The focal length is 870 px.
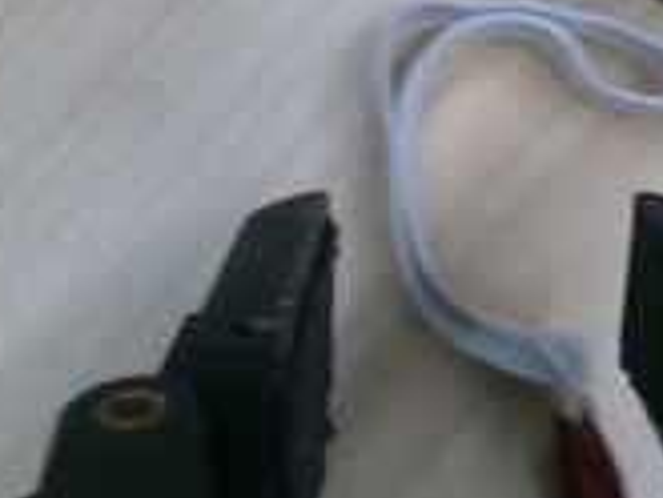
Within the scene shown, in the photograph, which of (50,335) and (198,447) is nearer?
(198,447)

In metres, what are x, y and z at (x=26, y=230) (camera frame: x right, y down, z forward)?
(-0.047, -0.003, 0.139)

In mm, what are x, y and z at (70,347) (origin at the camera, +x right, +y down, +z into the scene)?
(-39, 15, 137)

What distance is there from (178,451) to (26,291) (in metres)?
0.080

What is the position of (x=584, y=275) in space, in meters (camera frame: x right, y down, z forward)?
(0.039, 0.004, 0.132)

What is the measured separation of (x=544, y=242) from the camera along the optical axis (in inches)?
5.24

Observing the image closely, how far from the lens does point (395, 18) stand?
0.444ft

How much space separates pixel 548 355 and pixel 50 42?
92mm

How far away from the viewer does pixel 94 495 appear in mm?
62

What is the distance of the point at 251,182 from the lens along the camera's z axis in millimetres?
137

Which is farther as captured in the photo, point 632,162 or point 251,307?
point 632,162

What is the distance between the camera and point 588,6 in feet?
0.444

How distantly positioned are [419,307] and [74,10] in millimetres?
73

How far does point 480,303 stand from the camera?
133mm

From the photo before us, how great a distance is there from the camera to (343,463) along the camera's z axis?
0.436ft

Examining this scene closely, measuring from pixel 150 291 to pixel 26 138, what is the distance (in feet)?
0.103

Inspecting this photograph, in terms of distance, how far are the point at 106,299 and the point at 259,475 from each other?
6.9 centimetres

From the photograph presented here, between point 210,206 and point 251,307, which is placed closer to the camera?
point 251,307

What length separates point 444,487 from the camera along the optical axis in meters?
0.132

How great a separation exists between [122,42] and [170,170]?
0.073 ft

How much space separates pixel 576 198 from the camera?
0.437ft
